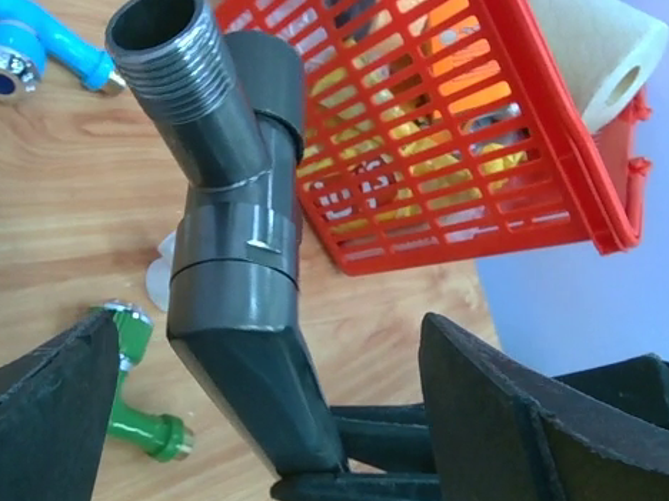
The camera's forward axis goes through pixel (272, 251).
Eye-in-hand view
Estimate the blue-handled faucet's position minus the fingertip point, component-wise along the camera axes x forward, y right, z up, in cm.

(19.2, -13.7, 13.6)

